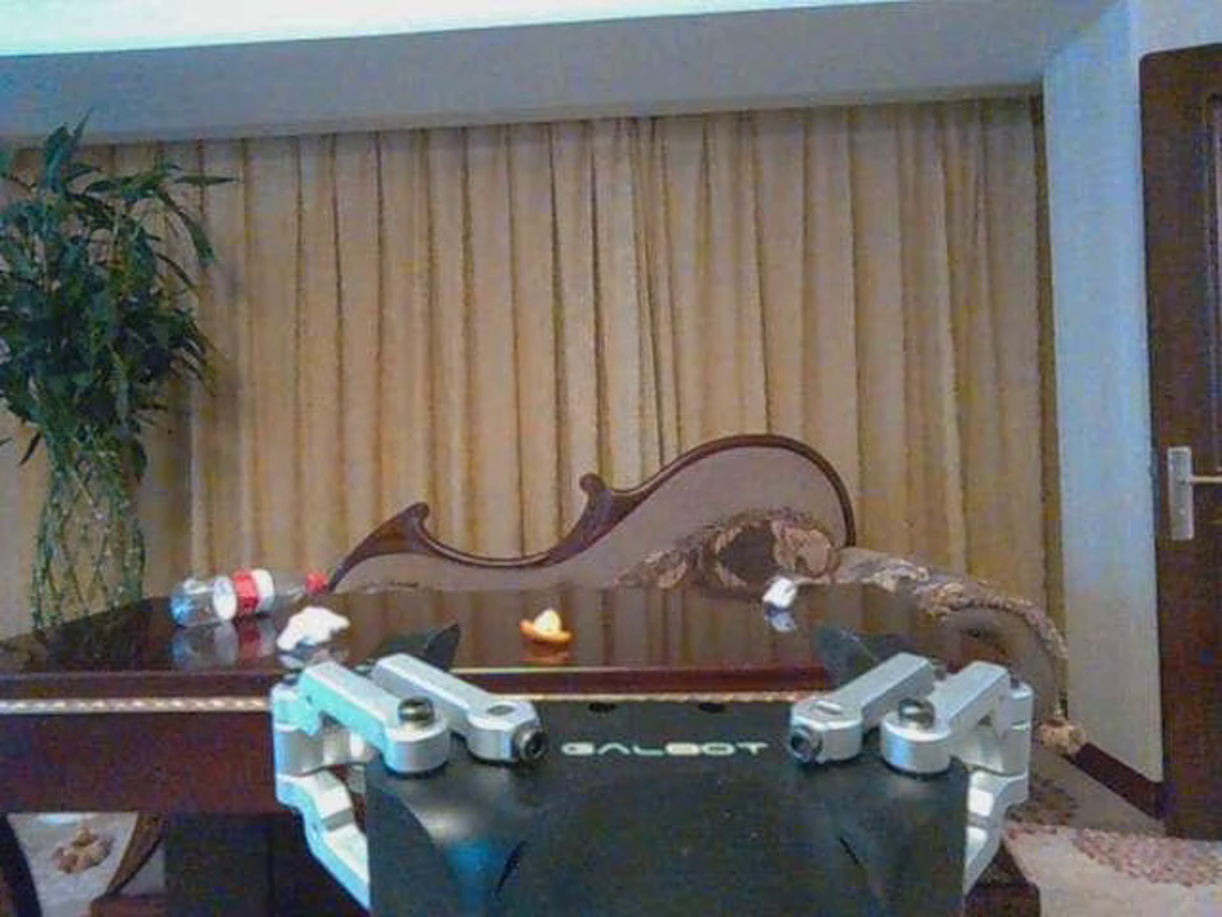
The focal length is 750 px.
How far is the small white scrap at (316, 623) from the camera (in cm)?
84.2
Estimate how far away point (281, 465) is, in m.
2.971
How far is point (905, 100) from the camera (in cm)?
278.2
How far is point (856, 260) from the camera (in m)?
2.894
